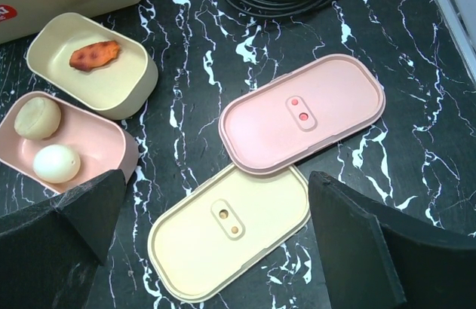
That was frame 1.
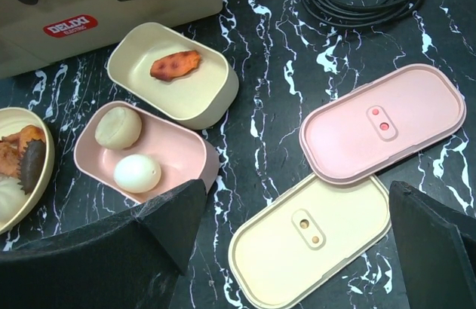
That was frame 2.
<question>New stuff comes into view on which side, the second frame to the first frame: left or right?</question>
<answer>right</answer>
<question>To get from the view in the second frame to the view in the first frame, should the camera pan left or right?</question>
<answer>right</answer>
